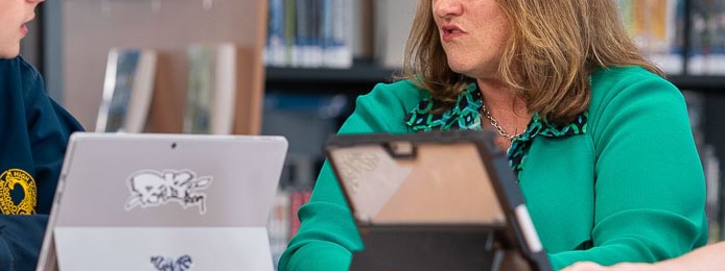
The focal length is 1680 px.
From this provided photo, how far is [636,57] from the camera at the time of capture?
7.41 feet

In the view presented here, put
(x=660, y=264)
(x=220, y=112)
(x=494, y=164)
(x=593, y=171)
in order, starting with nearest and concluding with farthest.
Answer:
1. (x=494, y=164)
2. (x=660, y=264)
3. (x=593, y=171)
4. (x=220, y=112)

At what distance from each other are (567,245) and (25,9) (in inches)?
29.0

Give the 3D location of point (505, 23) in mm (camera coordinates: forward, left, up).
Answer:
(2212, -188, 148)

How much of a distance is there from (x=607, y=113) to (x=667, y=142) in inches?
3.9

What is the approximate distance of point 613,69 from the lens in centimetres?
222

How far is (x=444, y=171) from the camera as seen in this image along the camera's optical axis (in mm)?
1509

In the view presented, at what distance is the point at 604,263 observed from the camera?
1895mm

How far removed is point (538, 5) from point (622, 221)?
36cm

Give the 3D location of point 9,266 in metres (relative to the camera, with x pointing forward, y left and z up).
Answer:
(1.91, 0.40, -0.15)

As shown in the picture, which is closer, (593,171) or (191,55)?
(593,171)

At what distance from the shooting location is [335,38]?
14.3 ft

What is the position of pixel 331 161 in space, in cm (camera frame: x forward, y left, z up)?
(160, 3, -2)

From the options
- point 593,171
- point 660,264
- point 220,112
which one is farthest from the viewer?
point 220,112

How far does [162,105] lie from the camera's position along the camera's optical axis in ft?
14.1

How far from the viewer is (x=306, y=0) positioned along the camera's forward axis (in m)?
4.34

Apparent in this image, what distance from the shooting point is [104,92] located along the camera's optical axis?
4402 millimetres

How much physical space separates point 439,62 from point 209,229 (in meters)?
0.72

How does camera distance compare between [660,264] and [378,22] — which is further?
[378,22]

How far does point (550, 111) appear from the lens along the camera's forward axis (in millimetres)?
2161

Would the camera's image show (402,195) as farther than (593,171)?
No

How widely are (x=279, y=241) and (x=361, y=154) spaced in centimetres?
277

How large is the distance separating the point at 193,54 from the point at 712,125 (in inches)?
70.4
